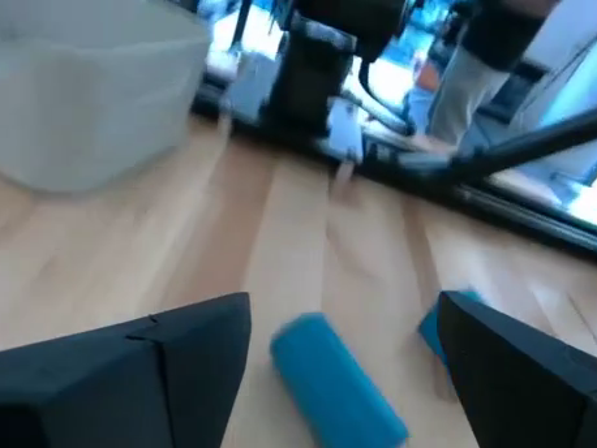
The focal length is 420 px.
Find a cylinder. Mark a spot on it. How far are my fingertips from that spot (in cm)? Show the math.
Where the fingertips would meet: pixel (344, 312), depth ≈ 11.0 cm
Cylinder: pixel (333, 390), depth ≈ 16.5 cm
Ahead = object depth - fingertip depth = 16.5 - 11.0 = 5.5 cm
Right of the fingertips ≈ 0.1 cm
Down from the fingertips ≈ 4.0 cm
Distance = sqrt(ahead^2 + right^2 + down^2) = sqrt(5.5^2 + 0.1^2 + 4.0^2) = 6.8 cm
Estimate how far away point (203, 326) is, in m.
0.081
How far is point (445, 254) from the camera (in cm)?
32.9
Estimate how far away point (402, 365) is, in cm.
22.1
